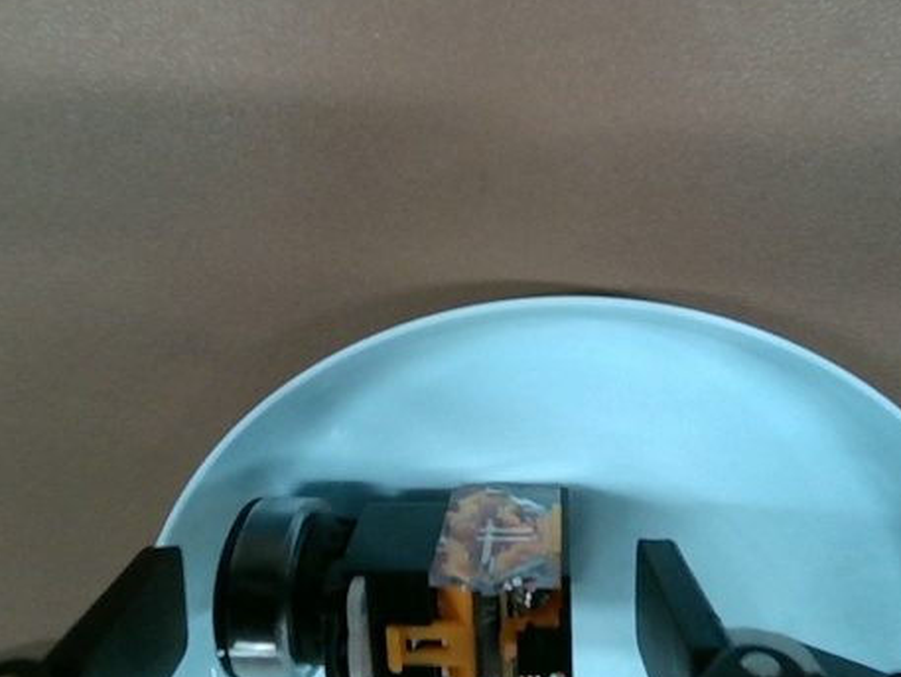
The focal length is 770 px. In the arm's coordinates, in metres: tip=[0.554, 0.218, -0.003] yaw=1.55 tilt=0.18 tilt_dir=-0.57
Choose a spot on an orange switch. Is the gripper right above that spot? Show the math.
Orange switch: pixel (446, 601)
Where the gripper would land: (415, 558)
Error right in the image ≈ 0.010 m
Error up in the image ≈ 0.010 m (as if seen from straight overhead; perspective puts the point's pixel below the landing spot)
Image right, in the arm's axes = (cos(yaw), sin(yaw)) = (cos(1.55), sin(1.55)) = (0.021, 1.000)
Image up, in the arm's axes = (-sin(yaw), cos(yaw)) = (-1.000, 0.021)
Move = error right × image right + error up × image up = 0.010 × (0.021, 1.000) + 0.010 × (-1.000, 0.021) = (-0.010, 0.010) m
Goal = tip + move = (0.554, 0.218) + (-0.010, 0.010) = (0.544, 0.228) m
Distance to move = √((-0.010)² + 0.010²) = 0.014 m
Lined up (within 0.02 m)? 0.014 < 0.02, so yes
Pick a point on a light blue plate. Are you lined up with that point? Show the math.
Light blue plate: pixel (773, 441)
Where the gripper would land: (415, 558)
Error right in the image ≈ 0.074 m
Error up in the image ≈ 0.027 m
Image right, in the arm's axes = (cos(yaw), sin(yaw)) = (cos(1.55), sin(1.55)) = (0.021, 1.000)
Image up, in the arm's axes = (-sin(yaw), cos(yaw)) = (-1.000, 0.021)
Move = error right × image right + error up × image up = 0.074 × (0.021, 1.000) + 0.027 × (-1.000, 0.021) = (-0.025, 0.075) m
Goal = tip + move = (0.554, 0.218) + (-0.025, 0.075) = (0.529, 0.293) m
Distance to move = √((-0.025)² + 0.075²) = 0.079 m
Lined up (within 0.02 m)? 0.079 ≥ 0.02, so no
